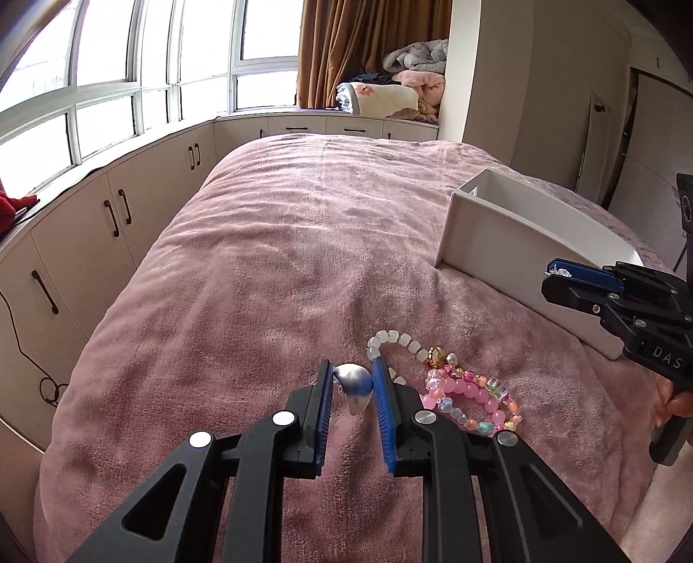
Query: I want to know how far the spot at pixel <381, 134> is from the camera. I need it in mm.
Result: approximately 1533 millimetres
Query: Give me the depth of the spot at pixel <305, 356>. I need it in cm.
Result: approximately 19.8 centimetres
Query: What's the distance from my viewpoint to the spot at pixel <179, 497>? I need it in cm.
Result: approximately 4.0 centimetres
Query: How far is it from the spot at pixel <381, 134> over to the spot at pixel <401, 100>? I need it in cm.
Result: approximately 27.0 centimetres
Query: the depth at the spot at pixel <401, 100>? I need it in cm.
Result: approximately 137.9 centimetres
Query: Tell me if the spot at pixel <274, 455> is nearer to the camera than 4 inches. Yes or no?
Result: yes
